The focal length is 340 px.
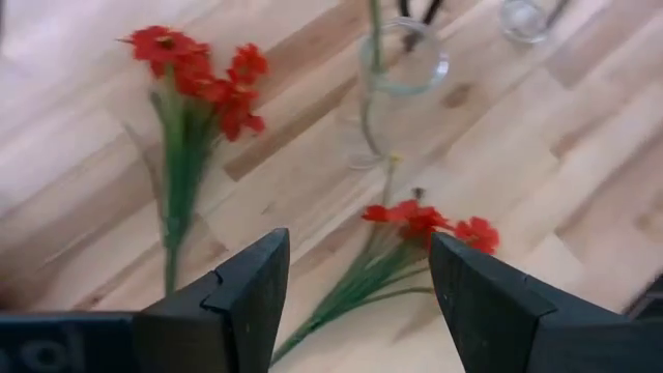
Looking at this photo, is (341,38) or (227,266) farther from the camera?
(341,38)

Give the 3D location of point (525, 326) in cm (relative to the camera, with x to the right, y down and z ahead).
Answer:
(3.9, 2.8, 6.7)

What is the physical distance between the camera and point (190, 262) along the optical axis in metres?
0.280

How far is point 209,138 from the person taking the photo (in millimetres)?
292

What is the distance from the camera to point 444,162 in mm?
316

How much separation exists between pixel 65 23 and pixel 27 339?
39.1 centimetres

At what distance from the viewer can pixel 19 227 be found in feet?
0.901

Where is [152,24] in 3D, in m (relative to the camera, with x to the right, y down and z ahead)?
(-0.172, -0.157, 0.317)

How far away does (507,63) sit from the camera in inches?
13.46

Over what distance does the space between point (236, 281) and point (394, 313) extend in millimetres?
243

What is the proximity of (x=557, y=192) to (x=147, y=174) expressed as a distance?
379mm

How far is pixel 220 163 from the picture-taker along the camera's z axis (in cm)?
29.7

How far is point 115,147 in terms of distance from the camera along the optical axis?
0.960ft

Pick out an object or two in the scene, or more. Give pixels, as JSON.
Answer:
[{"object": "clear vase", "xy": [404, 61]}]

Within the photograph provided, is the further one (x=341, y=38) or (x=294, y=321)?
(x=341, y=38)

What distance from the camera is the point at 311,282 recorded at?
28.4cm

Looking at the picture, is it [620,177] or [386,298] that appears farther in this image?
[620,177]

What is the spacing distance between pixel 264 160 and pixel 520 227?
0.801 feet
